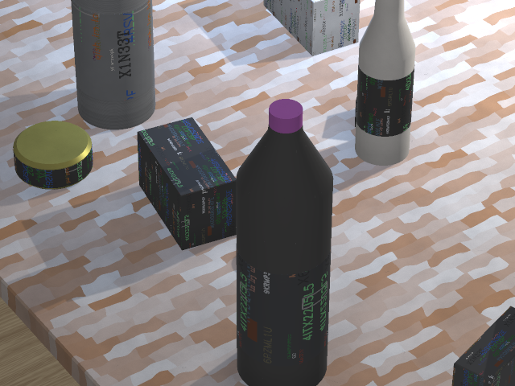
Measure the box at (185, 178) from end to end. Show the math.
True size: about 14.1 cm
Opposite edges: (152, 128), (224, 237)
Size in pixels = sqrt((224 - 152)^2 + (237 - 128)^2) = 131 px
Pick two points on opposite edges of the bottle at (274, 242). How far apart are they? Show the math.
True size: about 8.6 cm
Opposite edges: (236, 242), (331, 242)
Size in pixels = 331 - 236 = 95 px
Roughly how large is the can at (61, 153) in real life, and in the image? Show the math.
True size: about 8.4 cm
Opposite edges: (14, 158), (91, 151)
Size in pixels = sqrt((91 - 14)^2 + (158 - 151)^2) = 77 px
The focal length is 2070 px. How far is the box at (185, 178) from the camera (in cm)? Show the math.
Depth = focal length * true size / size in pixels = 2070 * 14.1 / 131 = 222.8 cm
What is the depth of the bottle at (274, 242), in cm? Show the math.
Depth = focal length * true size / size in pixels = 2070 * 8.6 / 95 = 187.4 cm
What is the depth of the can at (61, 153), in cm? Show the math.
Depth = focal length * true size / size in pixels = 2070 * 8.4 / 77 = 225.8 cm
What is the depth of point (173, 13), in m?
2.50
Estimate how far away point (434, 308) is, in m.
2.09
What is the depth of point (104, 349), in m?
2.04
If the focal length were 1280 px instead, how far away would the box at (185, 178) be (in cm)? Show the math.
Depth = focal length * true size / size in pixels = 1280 * 14.1 / 131 = 137.8 cm
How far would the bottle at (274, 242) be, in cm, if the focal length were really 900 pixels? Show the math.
Depth = focal length * true size / size in pixels = 900 * 8.6 / 95 = 81.5 cm
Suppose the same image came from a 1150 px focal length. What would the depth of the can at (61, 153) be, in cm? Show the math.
Depth = focal length * true size / size in pixels = 1150 * 8.4 / 77 = 125.5 cm
